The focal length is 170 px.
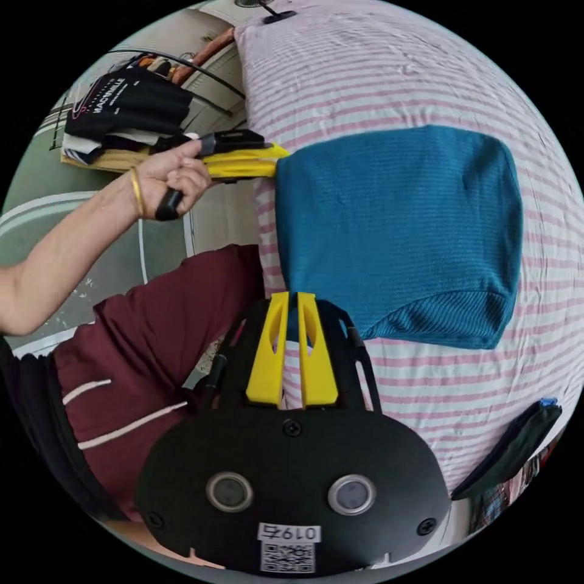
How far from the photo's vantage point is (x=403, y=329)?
167mm

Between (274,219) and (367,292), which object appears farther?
(274,219)

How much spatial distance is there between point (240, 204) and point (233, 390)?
1155mm

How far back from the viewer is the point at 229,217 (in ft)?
3.370

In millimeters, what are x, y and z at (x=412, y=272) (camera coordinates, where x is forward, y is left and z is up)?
(149, -121, 25)

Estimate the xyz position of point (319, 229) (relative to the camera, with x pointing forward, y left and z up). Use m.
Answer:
(0.175, -0.027, 0.073)

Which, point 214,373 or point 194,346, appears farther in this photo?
point 194,346

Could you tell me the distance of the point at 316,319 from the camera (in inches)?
3.82

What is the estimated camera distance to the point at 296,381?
27.8 centimetres

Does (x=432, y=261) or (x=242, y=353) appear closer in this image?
(x=242, y=353)

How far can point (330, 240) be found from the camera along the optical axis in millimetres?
175

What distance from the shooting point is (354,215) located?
0.158m

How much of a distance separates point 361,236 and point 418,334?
13.4 cm

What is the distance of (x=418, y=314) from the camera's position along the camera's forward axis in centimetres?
15.3

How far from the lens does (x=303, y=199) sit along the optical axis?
17.1cm

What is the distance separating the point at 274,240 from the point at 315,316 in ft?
0.573

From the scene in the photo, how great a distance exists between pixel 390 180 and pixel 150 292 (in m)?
0.372

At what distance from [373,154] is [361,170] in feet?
0.079

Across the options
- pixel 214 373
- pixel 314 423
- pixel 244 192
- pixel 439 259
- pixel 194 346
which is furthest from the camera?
pixel 244 192

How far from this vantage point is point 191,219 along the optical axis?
1.182 m

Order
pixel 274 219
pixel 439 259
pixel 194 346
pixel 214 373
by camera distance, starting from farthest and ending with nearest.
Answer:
1. pixel 194 346
2. pixel 274 219
3. pixel 439 259
4. pixel 214 373

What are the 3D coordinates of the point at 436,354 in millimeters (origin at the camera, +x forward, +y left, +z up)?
(173, -190, -76)

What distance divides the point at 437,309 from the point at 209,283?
34.9 cm
